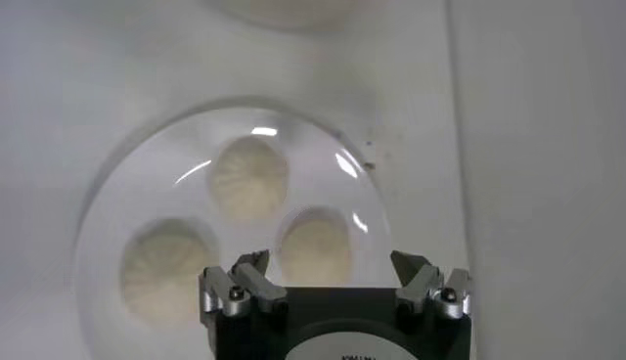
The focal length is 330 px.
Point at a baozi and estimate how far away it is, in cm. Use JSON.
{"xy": [315, 245], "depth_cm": 36.8}
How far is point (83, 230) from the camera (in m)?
0.271
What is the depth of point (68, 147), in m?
0.299
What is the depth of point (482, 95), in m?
0.474
